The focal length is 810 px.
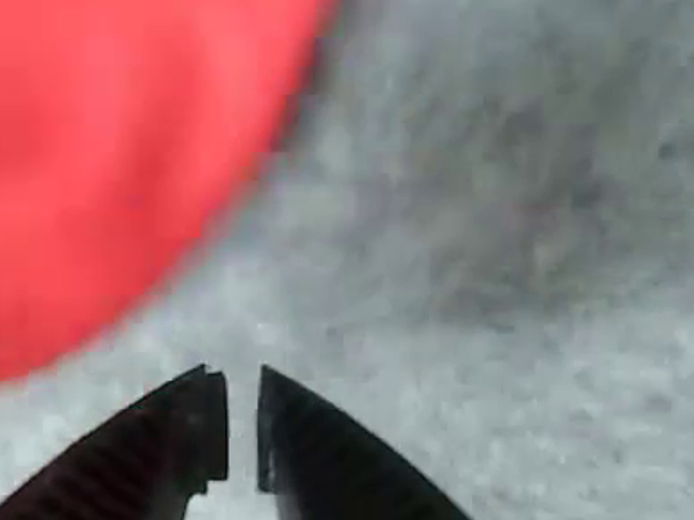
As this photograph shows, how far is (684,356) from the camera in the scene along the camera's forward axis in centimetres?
13.4

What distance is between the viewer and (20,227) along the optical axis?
111mm

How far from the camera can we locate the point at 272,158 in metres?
0.105

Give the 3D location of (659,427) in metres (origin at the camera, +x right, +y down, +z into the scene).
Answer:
(0.055, 0.030, 0.149)

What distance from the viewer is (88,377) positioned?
140mm

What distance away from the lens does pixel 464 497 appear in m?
0.169

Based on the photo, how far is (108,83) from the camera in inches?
3.76

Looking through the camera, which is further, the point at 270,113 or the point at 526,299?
the point at 526,299

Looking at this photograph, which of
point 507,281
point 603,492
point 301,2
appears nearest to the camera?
point 301,2

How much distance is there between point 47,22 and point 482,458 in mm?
111

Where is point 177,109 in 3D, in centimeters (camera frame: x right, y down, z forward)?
(-2.1, -1.8, 9.8)

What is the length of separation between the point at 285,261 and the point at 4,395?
0.065 m

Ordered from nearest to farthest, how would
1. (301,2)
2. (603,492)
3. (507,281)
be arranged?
(301,2), (507,281), (603,492)

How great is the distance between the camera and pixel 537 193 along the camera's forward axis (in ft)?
0.360

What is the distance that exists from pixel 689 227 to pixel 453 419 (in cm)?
5.4

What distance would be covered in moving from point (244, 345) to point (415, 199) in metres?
0.041

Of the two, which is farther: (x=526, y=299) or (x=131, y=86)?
(x=526, y=299)

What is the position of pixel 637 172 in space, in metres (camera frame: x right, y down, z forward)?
(0.037, -0.011, 0.107)

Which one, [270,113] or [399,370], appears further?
[399,370]

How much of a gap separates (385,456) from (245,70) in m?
0.055

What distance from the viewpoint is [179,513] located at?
0.112 m

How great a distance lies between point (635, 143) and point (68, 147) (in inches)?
2.79

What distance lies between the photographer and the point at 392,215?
112mm
